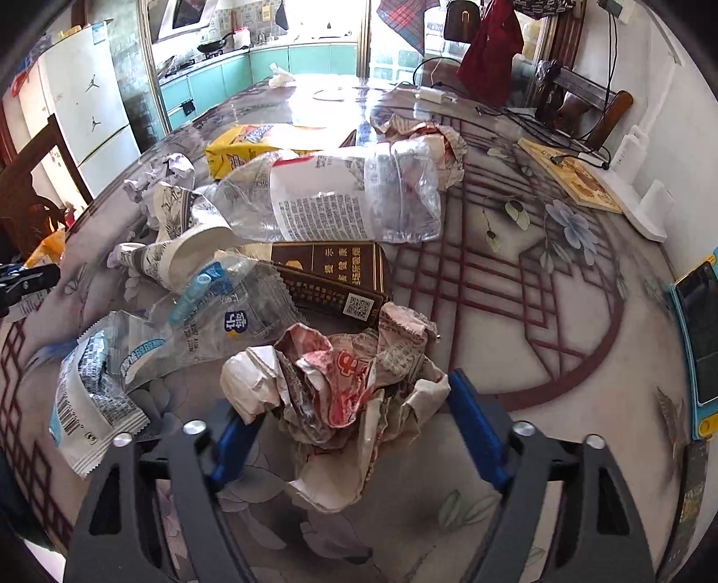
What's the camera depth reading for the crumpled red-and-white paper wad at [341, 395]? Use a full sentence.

The crumpled red-and-white paper wad at [341, 395] sits 0.090 m from the camera.

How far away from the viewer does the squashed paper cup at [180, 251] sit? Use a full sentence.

From where the picture was taken, the squashed paper cup at [180, 251] is about 0.114 m away.

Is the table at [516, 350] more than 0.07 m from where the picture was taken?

yes

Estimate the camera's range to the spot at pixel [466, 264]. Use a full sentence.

In camera coordinates, the spot at pixel [466, 264] has a depth of 0.177 m.

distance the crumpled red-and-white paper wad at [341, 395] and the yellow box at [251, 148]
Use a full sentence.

The distance from the crumpled red-and-white paper wad at [341, 395] to the yellow box at [251, 148] is 0.208 m.

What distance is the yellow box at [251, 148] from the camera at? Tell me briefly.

The yellow box at [251, 148] sits 0.193 m from the camera.

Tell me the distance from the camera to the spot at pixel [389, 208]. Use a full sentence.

The camera sees the spot at pixel [389, 208] at a depth of 0.127 m.

